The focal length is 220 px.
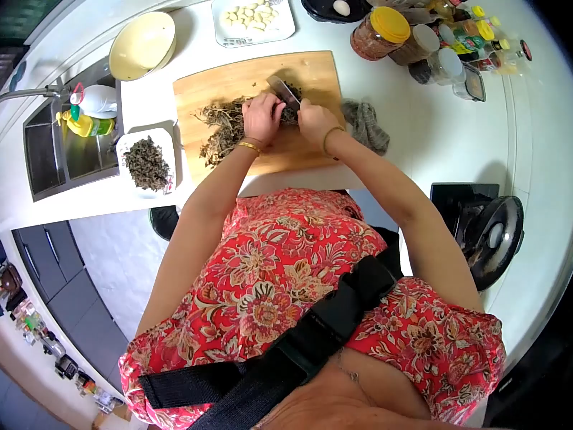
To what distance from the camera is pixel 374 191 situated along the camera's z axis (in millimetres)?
326

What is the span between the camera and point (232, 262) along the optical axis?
0.629 ft

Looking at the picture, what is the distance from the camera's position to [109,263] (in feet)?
5.04

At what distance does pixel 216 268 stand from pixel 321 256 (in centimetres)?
9.5

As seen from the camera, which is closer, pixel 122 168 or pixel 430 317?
pixel 430 317

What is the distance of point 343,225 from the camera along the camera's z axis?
21.5 cm

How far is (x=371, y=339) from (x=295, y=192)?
327mm

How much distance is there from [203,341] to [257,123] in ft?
1.31

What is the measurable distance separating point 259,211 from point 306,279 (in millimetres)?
250

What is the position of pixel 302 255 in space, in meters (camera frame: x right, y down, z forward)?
(0.014, 0.036, 0.198)

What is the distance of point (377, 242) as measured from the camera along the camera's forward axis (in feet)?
0.70

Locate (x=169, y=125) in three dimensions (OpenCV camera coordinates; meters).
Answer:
(-0.298, -0.236, 0.481)

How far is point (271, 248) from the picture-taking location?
0.645 ft

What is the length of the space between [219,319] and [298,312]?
63 mm

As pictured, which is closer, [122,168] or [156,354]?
[156,354]

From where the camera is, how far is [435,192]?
1.910 ft

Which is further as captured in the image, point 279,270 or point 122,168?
point 122,168

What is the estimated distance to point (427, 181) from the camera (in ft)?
1.88

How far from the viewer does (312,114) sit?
0.38 meters

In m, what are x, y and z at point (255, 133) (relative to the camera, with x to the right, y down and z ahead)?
(-0.061, -0.168, 0.429)

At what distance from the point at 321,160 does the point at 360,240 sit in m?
0.39
